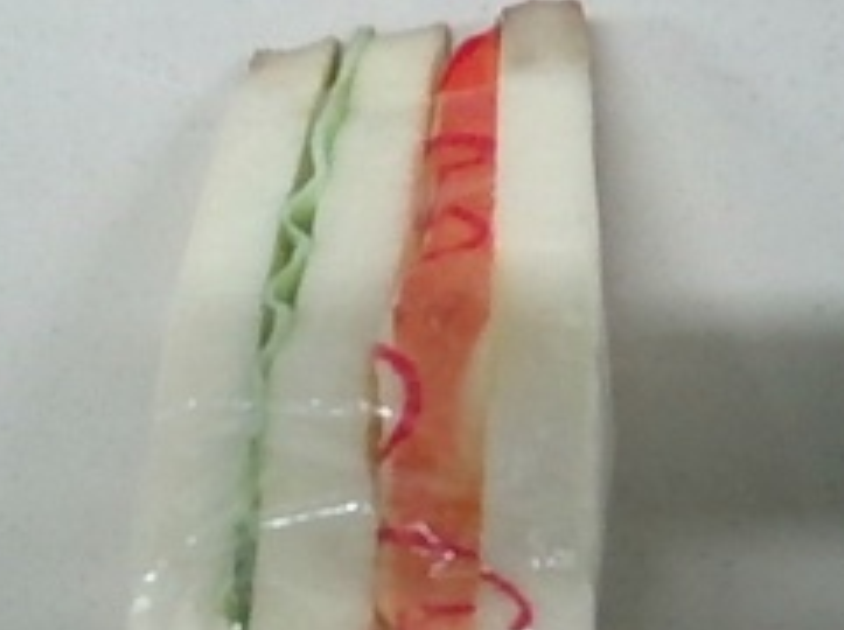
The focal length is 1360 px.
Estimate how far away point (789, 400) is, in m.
0.195
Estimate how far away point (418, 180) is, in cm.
16.8
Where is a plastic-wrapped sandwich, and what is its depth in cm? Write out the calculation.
Location: (372, 488)
Endpoints: (140, 557), (593, 595)
Size in pixels = sqrt((593 - 140)^2 + (595 - 557)^2) = 455 px
Actual size ≈ 4.8 cm
Depth = focal length * actual size / size in pixels = 1360 * 4.8 / 455 = 14.3 cm
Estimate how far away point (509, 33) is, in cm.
17.9
